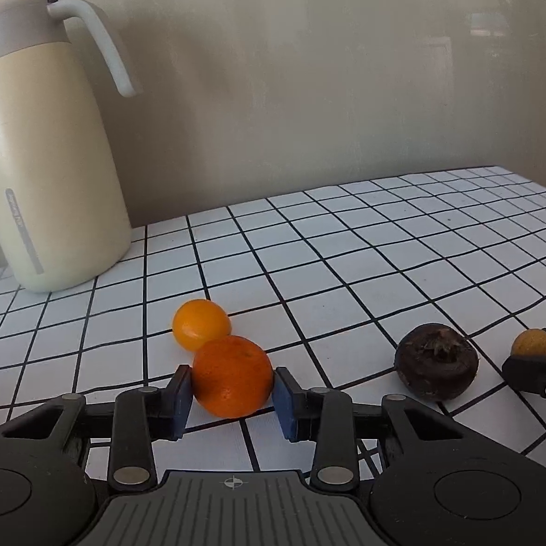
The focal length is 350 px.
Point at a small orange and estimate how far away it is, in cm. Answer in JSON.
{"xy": [232, 372], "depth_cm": 13.8}
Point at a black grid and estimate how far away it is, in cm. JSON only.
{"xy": [325, 275], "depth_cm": 25.3}
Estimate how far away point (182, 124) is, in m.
0.370
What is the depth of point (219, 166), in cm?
40.5
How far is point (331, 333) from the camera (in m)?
0.202
